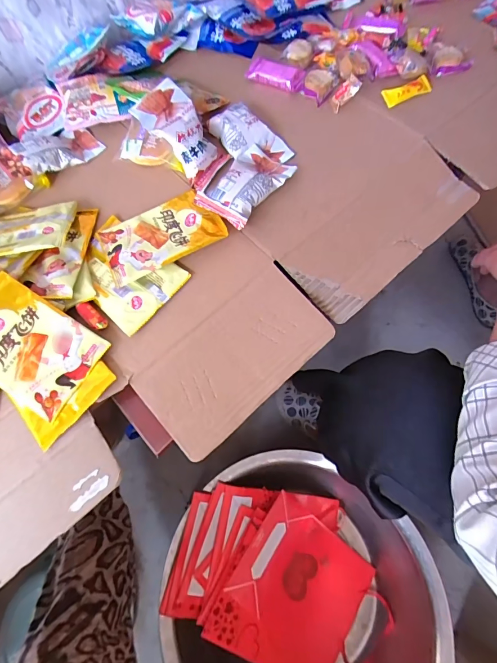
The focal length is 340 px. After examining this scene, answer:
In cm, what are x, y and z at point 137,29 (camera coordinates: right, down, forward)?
(-18.3, -50.0, 51.2)

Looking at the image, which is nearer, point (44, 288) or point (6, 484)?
point (6, 484)

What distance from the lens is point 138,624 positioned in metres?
0.730

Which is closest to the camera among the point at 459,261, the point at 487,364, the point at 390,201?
the point at 487,364

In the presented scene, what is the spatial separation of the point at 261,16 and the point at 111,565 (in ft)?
3.016

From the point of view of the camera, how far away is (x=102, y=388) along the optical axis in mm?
377

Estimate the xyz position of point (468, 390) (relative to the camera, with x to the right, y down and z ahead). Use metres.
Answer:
(0.193, 0.050, 0.313)

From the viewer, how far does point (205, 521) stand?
2.110ft

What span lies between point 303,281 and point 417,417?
18.8 centimetres

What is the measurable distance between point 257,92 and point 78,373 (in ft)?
1.598

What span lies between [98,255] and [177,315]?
0.462 feet

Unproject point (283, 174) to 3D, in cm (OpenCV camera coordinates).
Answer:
(4.6, -21.1, 43.7)

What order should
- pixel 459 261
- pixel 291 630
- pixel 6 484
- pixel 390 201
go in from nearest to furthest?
1. pixel 6 484
2. pixel 390 201
3. pixel 291 630
4. pixel 459 261

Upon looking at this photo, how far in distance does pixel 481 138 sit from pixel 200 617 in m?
0.861

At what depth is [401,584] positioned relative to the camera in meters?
0.669

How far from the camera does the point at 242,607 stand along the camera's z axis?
2.053ft

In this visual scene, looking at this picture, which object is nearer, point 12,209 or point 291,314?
point 291,314

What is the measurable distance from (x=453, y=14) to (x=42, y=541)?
0.941 metres

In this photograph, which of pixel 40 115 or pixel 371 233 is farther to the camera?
pixel 40 115

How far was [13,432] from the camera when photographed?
14.92 inches

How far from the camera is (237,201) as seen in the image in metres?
0.400

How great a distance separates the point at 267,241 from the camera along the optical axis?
41.7 cm

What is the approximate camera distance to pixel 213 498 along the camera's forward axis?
2.148ft
